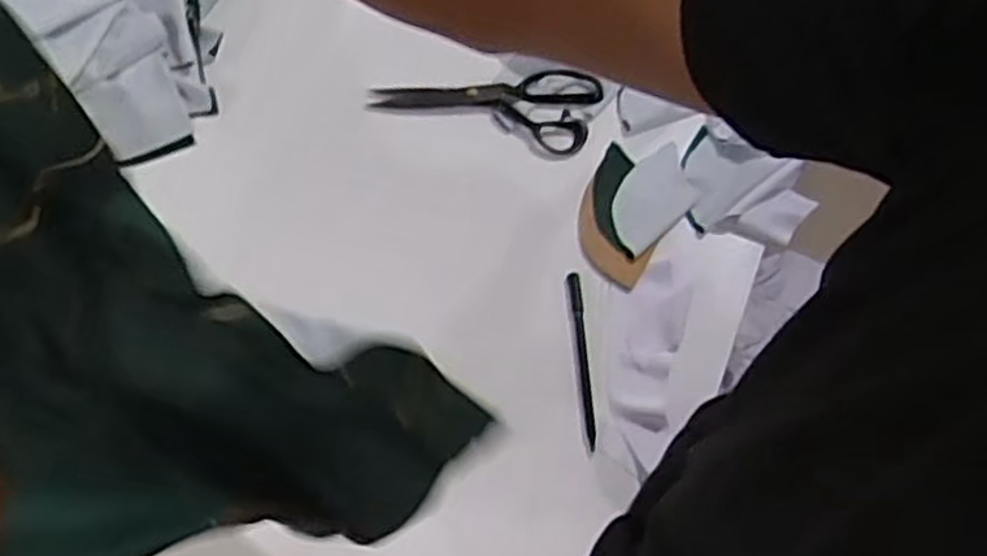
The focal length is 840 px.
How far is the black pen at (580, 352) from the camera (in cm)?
72.0
